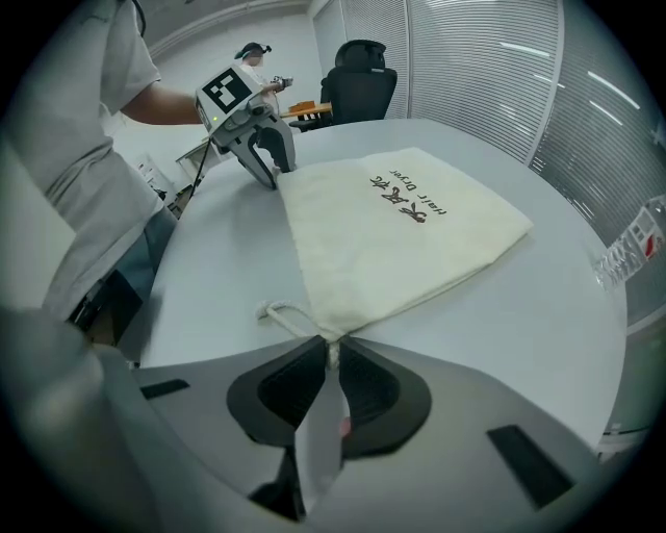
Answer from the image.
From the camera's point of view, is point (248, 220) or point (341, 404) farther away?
Point (248, 220).
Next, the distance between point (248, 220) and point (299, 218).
About 0.091 meters.
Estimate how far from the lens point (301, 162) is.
About 0.298 meters.
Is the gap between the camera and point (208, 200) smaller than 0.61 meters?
Yes.
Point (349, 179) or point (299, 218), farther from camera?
Point (349, 179).
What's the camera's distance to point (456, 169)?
About 0.222 meters.
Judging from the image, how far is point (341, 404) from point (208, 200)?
About 0.428 meters.
